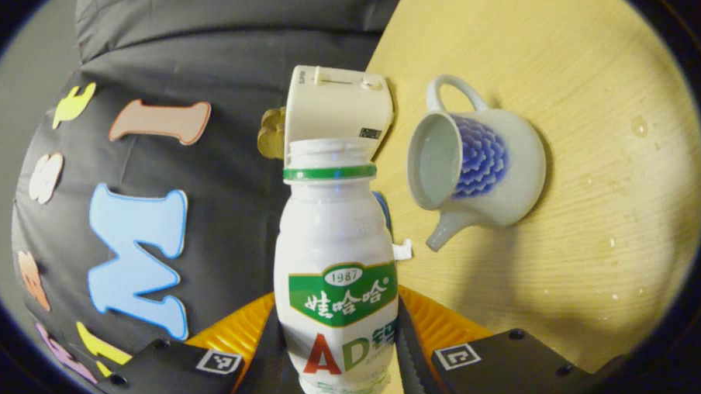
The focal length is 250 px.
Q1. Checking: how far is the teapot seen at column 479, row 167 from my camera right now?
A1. I'd estimate 10.4 cm.

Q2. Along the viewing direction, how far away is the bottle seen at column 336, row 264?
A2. I'd estimate 8.7 cm.

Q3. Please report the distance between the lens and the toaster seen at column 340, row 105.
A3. The camera is 30.8 cm from the toaster seen at column 340, row 105.

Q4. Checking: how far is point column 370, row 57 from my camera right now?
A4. About 49.2 cm.

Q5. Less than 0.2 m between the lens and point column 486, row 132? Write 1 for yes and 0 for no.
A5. 1

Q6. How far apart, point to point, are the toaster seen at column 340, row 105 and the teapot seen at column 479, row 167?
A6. It's about 24.9 cm.

